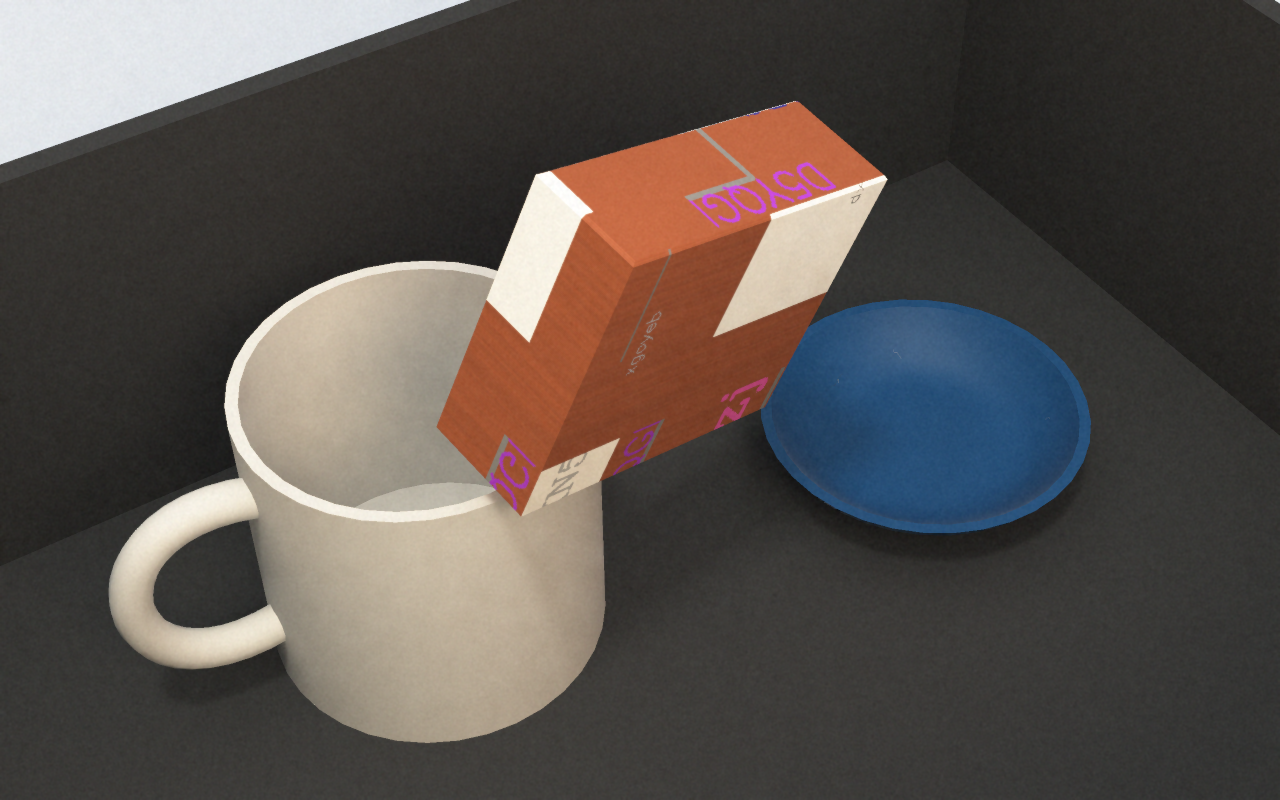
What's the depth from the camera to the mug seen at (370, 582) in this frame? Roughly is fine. 44cm
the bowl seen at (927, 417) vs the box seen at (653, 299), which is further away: the bowl
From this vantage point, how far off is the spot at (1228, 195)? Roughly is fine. 53cm
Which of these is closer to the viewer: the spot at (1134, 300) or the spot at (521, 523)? the spot at (521, 523)
